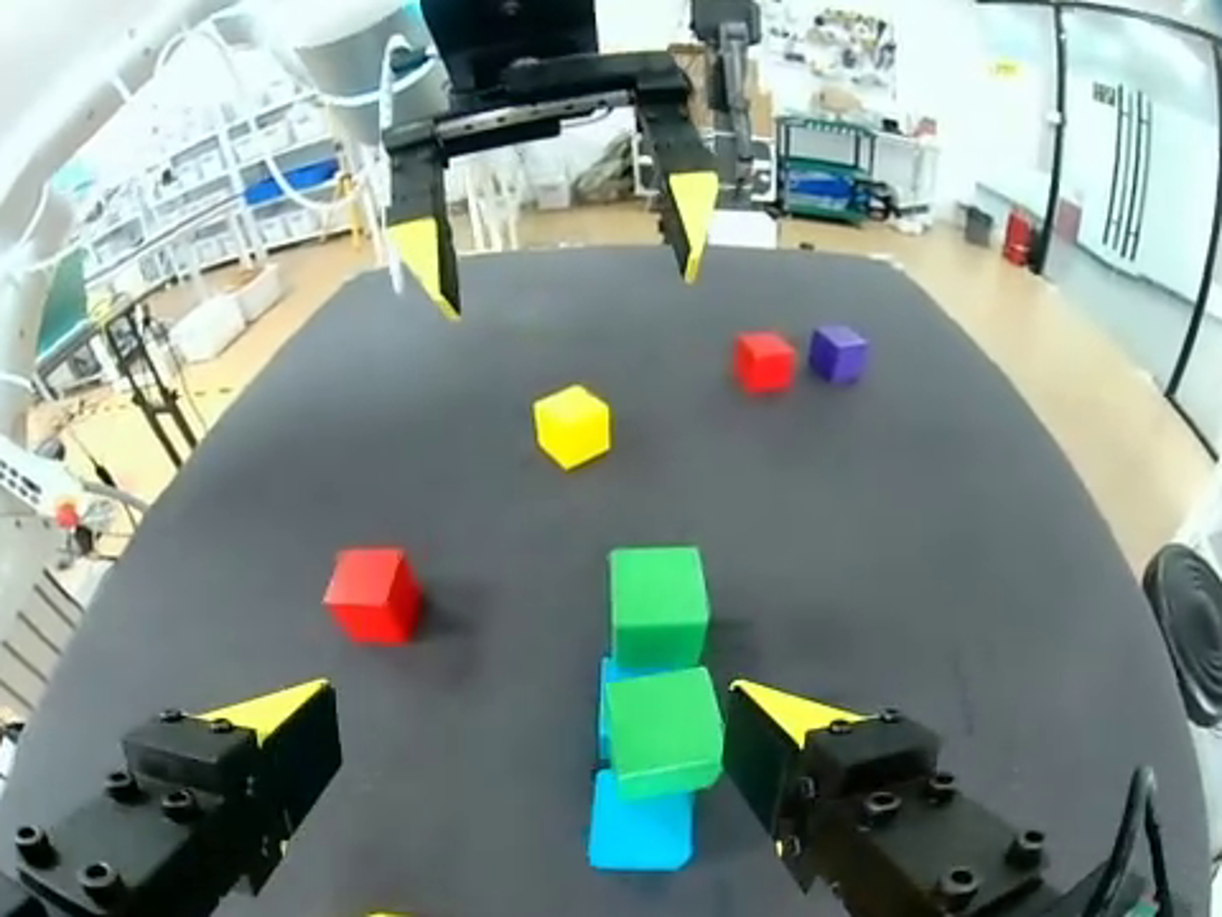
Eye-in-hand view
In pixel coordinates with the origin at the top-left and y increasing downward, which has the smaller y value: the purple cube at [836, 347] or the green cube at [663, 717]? The purple cube
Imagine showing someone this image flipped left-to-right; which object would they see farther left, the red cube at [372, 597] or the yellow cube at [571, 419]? The yellow cube
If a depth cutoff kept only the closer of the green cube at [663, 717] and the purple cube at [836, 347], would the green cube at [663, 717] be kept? Yes
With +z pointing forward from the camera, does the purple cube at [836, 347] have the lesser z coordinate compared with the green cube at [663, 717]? No
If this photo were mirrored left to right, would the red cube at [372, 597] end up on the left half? No
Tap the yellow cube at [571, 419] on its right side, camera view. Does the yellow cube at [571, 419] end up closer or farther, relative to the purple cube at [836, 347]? Farther
